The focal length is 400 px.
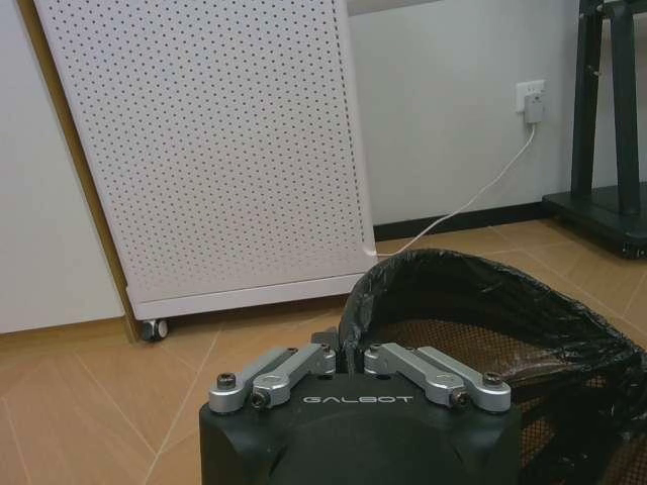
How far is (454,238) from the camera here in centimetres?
126.5

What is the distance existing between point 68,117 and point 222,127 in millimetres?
302

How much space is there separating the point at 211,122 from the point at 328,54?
25.2 centimetres

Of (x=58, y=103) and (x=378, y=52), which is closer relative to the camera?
(x=58, y=103)

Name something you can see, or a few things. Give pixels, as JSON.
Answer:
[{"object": "trash bin", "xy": [485, 314]}]

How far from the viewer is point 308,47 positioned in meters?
0.717

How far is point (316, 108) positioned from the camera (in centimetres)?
74.9

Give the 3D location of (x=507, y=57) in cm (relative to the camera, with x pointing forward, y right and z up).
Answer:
(116.5, 53.8, 56.6)

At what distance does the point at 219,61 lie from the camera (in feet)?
2.372

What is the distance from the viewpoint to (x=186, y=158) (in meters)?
0.779

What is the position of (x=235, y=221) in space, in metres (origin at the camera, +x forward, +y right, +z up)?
(0.819, -0.186, 0.055)

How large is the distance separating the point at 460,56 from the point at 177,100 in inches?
33.31

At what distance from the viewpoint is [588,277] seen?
895 mm

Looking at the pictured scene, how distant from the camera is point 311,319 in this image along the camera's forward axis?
35.51 inches

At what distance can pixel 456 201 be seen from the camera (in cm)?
130.6

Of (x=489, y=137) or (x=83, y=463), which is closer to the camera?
(x=83, y=463)

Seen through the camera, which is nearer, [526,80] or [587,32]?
[587,32]

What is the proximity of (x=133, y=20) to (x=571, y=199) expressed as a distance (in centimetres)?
119.9
